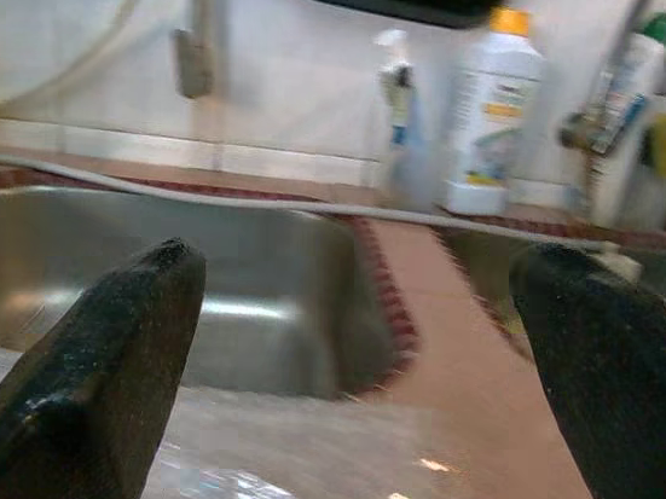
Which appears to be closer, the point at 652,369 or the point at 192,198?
the point at 652,369

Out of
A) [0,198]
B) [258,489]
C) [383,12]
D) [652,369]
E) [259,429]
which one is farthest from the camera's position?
[383,12]

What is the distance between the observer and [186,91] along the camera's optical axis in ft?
1.635

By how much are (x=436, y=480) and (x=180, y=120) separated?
50.0 centimetres

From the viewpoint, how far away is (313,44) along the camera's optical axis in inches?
21.91

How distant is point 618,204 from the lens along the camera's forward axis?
0.598 metres

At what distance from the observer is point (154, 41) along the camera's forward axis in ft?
1.758

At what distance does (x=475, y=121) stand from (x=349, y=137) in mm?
154

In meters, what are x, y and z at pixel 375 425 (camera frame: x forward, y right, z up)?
(0.232, 0.020, -0.083)

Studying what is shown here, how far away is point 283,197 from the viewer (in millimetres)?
549

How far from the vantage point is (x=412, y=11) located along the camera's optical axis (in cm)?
53.2

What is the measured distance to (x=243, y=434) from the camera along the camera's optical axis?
0.209m

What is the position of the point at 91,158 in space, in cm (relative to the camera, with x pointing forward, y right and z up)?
(57.2, -29.4, 11.0)

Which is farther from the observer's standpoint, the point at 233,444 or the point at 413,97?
the point at 413,97

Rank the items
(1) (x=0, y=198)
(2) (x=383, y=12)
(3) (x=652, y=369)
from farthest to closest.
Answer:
1. (2) (x=383, y=12)
2. (1) (x=0, y=198)
3. (3) (x=652, y=369)

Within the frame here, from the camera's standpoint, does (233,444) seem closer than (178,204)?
Yes

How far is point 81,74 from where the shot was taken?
0.541m

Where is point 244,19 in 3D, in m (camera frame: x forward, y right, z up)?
(0.537, -0.101, 0.262)

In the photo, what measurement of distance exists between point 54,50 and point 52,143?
10.9cm

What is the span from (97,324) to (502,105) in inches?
21.19

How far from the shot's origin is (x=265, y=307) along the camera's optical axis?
57.7cm

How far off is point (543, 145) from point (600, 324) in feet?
2.023

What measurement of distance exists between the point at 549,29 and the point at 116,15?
49.9cm
